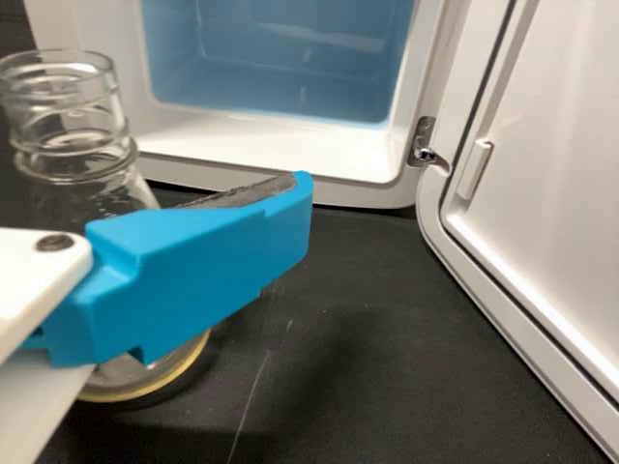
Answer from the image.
Determine the distance from the open door located at (542, 193) to the flask located at (69, 126). Reply in plain English.
Answer: The real-world distance between the open door located at (542, 193) and the flask located at (69, 126) is approximately 191 millimetres.
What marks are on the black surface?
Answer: It has thin, pale scratch-like lines on it.
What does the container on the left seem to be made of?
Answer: It seems to be made of clear glass.
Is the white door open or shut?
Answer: Open
